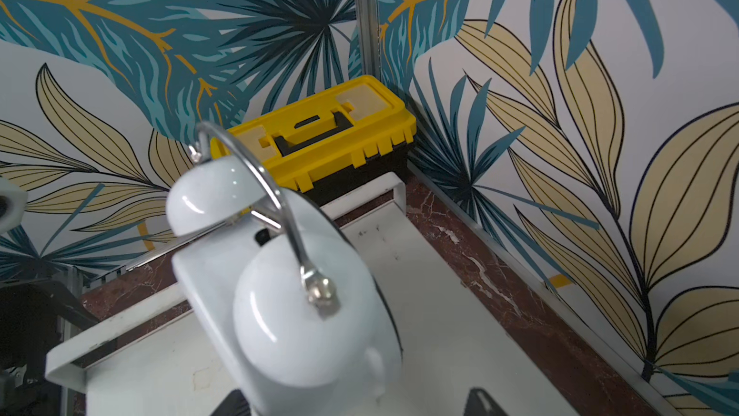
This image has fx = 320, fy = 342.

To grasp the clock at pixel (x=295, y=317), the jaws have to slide left.
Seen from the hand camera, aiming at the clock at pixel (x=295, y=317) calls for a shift up.
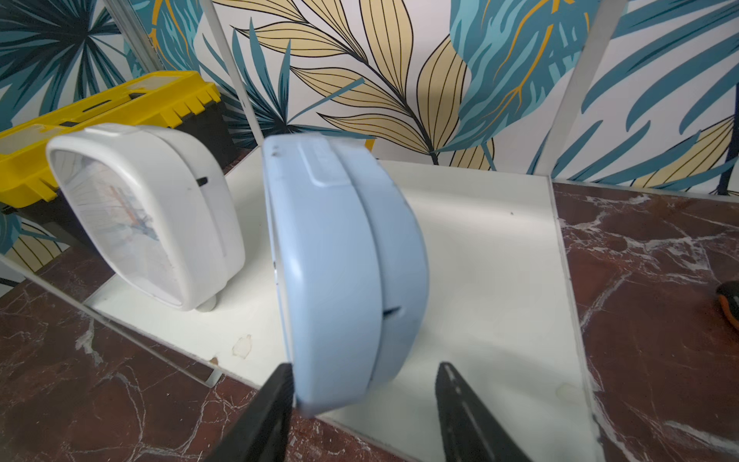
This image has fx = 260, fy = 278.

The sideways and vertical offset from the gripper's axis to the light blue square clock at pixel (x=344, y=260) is one centimetre to the left and five centimetres up.
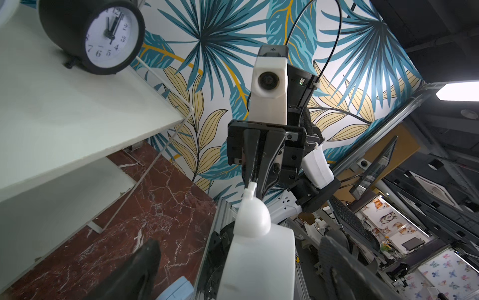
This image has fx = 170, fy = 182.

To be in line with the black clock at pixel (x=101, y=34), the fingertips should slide fifteen centimetres to the left.
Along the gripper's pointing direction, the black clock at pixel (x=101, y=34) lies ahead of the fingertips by fifteen centimetres.
